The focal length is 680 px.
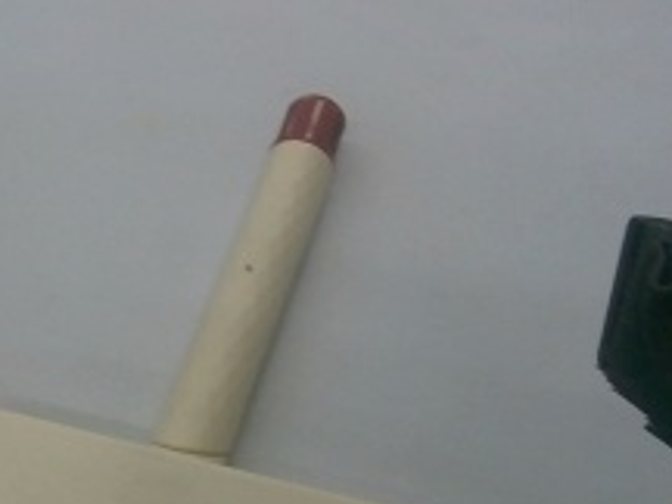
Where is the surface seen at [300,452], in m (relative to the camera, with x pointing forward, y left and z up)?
(0.179, 0.010, -0.053)

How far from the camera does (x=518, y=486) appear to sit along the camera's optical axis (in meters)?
0.174

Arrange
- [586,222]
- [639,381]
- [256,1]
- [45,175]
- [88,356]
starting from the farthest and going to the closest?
[256,1], [45,175], [586,222], [88,356], [639,381]

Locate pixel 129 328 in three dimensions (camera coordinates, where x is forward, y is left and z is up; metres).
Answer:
(0.206, 0.065, -0.024)

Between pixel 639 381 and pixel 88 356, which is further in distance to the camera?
pixel 88 356

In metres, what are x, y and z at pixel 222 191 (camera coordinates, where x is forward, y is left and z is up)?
(0.247, 0.042, 0.022)

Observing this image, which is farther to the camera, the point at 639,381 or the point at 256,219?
the point at 256,219

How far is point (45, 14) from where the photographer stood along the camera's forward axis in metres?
0.347

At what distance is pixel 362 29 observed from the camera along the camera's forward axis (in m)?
0.319

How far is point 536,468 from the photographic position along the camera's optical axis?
0.582 ft

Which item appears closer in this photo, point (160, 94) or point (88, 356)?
point (88, 356)

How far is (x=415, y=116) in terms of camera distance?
0.895ft

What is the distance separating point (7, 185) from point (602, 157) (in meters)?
0.222

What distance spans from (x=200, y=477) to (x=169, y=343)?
1.76 inches

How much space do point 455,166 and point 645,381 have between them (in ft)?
0.564

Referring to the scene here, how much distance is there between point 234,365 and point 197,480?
31 mm

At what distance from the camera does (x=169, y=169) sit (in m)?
0.256

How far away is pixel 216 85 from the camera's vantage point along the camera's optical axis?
0.293 meters

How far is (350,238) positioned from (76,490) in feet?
0.379

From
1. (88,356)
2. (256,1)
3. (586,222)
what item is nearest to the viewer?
(88,356)

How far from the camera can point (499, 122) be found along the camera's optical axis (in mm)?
269

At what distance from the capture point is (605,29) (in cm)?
30.9
